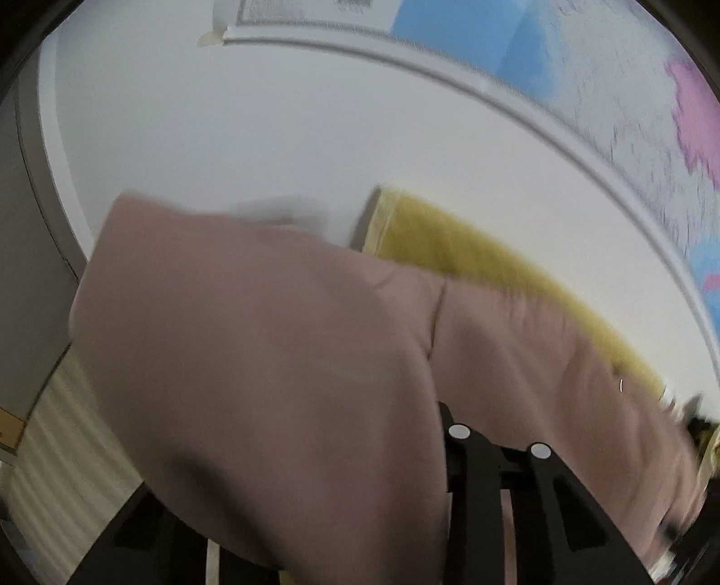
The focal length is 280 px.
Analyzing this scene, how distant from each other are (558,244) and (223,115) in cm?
31.8

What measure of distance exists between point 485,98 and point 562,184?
0.08m

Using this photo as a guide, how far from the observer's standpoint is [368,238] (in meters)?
0.24

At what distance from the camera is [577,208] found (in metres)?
0.16

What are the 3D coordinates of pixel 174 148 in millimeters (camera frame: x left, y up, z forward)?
(219, 175, 247)

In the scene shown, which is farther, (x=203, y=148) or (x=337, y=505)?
(x=203, y=148)

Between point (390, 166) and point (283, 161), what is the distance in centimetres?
9.7

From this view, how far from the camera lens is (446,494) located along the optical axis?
0.06 meters

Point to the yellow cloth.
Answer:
[471, 251]

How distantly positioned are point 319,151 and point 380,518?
0.24m

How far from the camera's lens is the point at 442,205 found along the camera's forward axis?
0.20m

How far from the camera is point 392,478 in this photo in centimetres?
6.9

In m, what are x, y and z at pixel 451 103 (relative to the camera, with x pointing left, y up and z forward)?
(-0.062, 0.128, 0.150)

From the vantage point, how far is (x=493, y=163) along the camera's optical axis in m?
0.17

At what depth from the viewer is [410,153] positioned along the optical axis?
187mm

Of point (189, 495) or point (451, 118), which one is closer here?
point (189, 495)

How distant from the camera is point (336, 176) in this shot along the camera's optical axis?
22.0 cm

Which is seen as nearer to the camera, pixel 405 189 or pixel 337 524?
pixel 337 524
